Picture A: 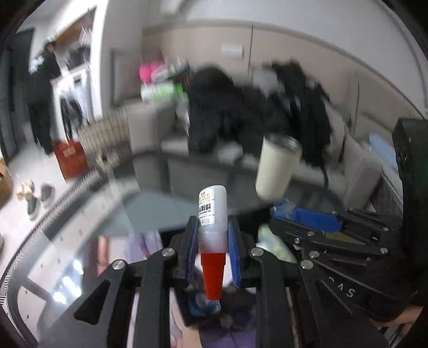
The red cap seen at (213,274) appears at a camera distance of 11 centimetres.
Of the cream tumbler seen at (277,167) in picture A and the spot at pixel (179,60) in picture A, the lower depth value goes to the cream tumbler seen at (277,167) in picture A.
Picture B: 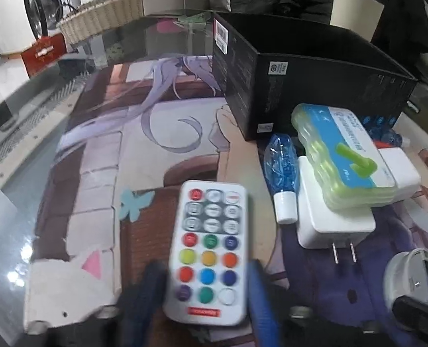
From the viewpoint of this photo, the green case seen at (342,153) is 13 centimetres away.
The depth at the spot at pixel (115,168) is 16 centimetres.
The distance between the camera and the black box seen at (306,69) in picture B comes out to 14 centimetres.
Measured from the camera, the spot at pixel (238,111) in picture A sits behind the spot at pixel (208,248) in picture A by 69 centimetres.
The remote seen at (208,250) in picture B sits 12 centimetres from the camera.
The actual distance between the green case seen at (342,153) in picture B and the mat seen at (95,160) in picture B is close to 17 centimetres.
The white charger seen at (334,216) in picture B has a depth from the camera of 12 centimetres.
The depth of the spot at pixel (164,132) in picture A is 78 centimetres.
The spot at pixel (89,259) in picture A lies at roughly 19 centimetres from the camera.
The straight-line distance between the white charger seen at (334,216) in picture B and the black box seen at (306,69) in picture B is 10 centimetres.
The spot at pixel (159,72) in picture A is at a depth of 97 centimetres.
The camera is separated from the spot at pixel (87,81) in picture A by 83 centimetres.
